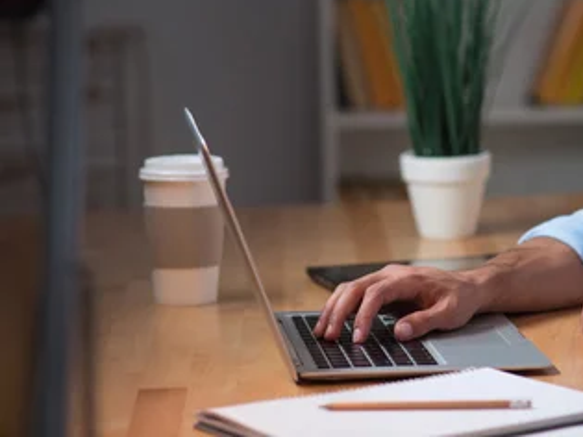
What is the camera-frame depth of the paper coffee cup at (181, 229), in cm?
310.8
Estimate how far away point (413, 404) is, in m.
2.598
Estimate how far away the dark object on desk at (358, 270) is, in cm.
321.2
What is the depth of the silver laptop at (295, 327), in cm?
281.3
